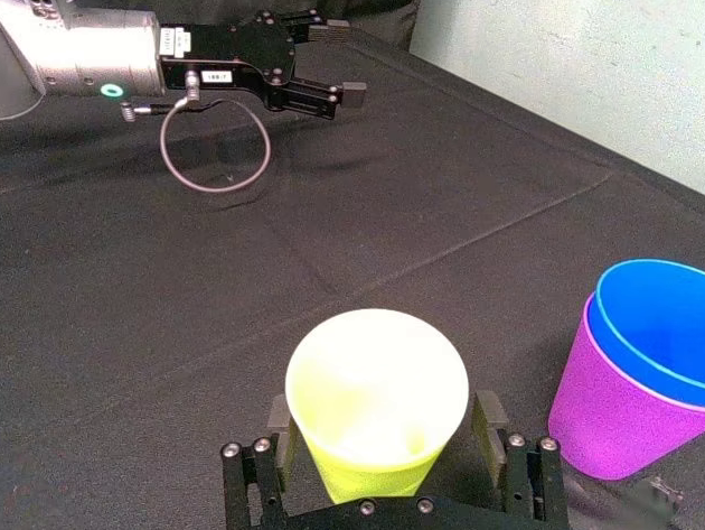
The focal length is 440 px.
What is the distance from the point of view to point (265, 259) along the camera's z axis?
324mm

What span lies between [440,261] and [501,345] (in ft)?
0.267

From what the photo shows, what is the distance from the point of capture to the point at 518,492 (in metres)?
0.139

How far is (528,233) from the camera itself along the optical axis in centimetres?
34.9

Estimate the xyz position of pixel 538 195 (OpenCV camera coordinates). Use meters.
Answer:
(0.166, -0.062, 0.390)

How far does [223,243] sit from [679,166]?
0.664 metres

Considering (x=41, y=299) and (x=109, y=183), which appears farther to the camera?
(x=109, y=183)

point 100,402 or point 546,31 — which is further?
point 546,31

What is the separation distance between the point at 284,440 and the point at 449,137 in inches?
15.47

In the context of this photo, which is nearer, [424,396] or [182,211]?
[424,396]

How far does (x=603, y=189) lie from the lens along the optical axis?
39.6 centimetres

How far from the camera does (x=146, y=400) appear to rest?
0.237 m

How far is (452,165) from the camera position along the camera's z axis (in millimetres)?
428

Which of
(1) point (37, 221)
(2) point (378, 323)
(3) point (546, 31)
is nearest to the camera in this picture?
(2) point (378, 323)

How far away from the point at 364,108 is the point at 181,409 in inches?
16.01

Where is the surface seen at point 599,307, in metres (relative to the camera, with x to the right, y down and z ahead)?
(0.094, 0.016, 0.167)

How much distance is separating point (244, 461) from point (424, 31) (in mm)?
1103

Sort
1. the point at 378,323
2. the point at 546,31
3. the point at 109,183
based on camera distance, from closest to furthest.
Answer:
the point at 378,323
the point at 109,183
the point at 546,31

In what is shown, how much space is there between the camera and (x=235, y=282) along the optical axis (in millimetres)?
306

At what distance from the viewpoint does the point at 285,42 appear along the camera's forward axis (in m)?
0.340

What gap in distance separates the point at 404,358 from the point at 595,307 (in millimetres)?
77

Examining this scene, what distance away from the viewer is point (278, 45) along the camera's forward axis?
33.7cm

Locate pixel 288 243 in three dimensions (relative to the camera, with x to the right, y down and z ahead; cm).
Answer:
(-4.9, -1.6, 33.8)
